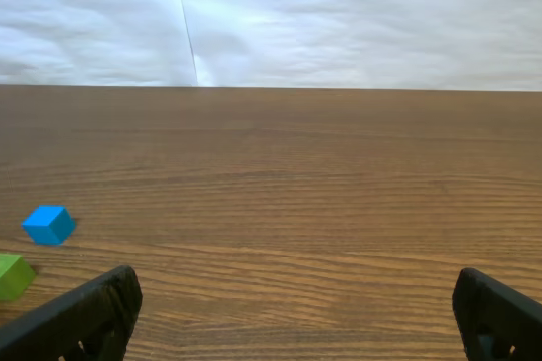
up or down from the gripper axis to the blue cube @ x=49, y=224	down
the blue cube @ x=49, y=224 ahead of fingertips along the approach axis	169mm
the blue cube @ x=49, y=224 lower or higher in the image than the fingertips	higher
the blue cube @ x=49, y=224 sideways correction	left: 228mm
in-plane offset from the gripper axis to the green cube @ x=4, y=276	left: 225mm / down: 107mm
